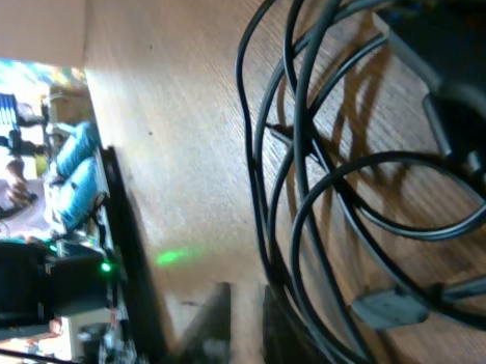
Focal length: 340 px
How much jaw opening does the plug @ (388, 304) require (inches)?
0.5 inches
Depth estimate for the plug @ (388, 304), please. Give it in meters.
0.105 meters
